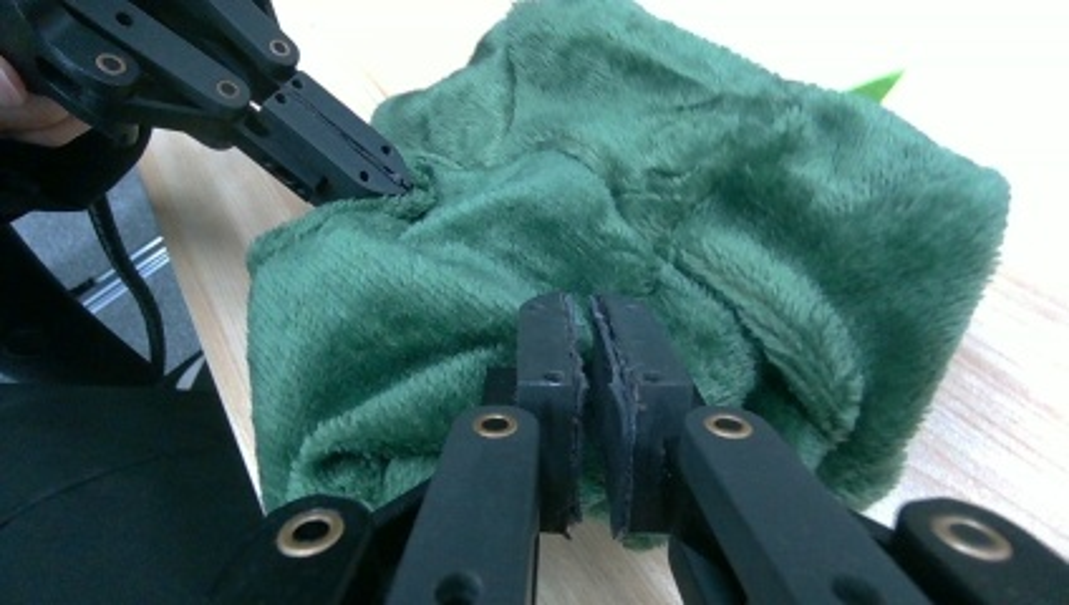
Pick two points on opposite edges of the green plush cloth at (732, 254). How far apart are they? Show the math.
True size ≈ 15.6 cm
Edge pixels: (250, 254), (997, 254)
Apparent size = 997 - 250 = 747 px
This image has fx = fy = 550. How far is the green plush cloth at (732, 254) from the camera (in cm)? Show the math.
Distance = focal length * true size / apparent size = 550 * 15.6 / 747 = 11.5 cm
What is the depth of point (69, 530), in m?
0.17
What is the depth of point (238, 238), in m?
0.23
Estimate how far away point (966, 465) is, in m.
0.12
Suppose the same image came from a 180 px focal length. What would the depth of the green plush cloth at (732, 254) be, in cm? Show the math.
Distance = focal length * true size / apparent size = 180 * 15.6 / 747 = 3.8 cm
